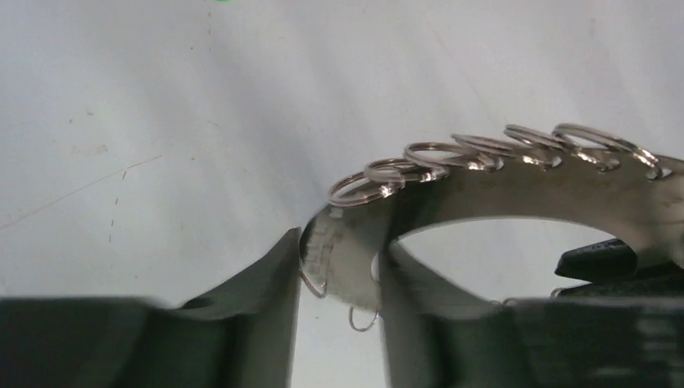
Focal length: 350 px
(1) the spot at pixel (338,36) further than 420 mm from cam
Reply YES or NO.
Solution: NO.
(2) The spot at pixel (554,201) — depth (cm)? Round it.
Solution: Approximately 11 cm.
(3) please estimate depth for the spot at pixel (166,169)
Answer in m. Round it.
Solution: Approximately 0.26 m.
